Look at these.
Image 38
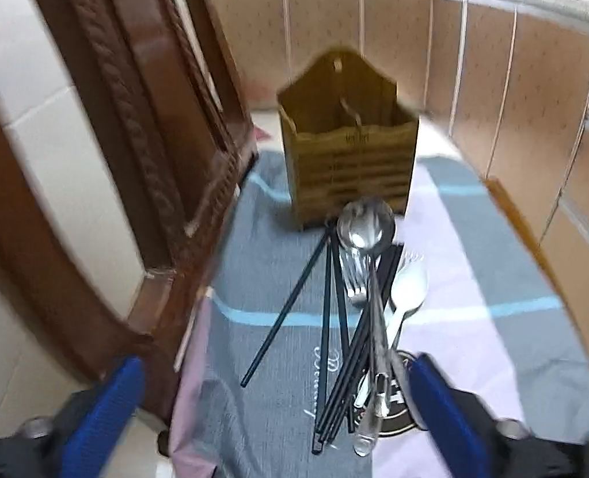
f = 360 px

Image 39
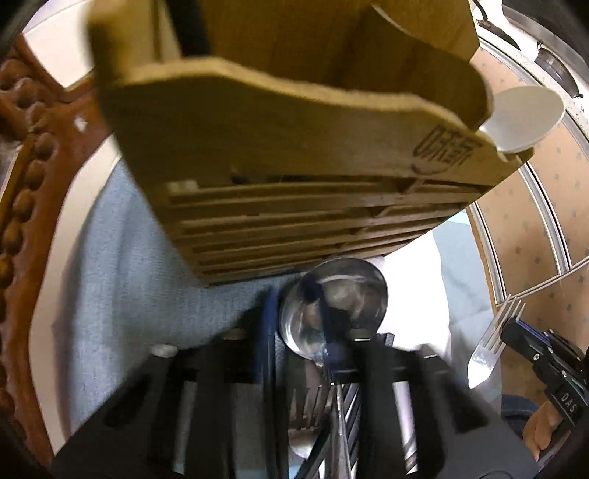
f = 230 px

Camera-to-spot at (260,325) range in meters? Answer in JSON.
{"estimate_m": 0.091}
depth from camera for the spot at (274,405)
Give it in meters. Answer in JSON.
{"estimate_m": 0.105}
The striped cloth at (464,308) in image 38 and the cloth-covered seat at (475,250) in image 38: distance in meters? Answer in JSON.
{"estimate_m": 0.094}
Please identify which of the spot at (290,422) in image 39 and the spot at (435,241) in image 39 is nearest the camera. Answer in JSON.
{"estimate": "spot at (290,422) in image 39"}
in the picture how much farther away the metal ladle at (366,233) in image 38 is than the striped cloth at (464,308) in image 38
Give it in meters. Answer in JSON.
{"estimate_m": 0.061}
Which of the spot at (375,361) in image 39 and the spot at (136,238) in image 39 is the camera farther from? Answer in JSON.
{"estimate": "spot at (136,238) in image 39"}
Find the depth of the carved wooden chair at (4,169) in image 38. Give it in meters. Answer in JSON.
{"estimate_m": 0.105}
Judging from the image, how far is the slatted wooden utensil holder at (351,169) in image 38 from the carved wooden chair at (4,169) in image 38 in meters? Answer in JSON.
{"estimate_m": 0.315}
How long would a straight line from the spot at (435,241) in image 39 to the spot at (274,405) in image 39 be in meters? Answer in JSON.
{"estimate_m": 0.196}
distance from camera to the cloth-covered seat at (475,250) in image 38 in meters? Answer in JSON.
{"estimate_m": 0.388}
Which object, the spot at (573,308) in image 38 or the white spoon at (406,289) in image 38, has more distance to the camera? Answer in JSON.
{"estimate": "spot at (573,308) in image 38"}
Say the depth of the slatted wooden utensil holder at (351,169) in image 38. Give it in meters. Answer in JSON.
{"estimate_m": 0.362}
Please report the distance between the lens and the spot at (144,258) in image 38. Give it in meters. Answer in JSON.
{"estimate_m": 0.236}
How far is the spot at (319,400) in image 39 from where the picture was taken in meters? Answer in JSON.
{"estimate_m": 0.107}
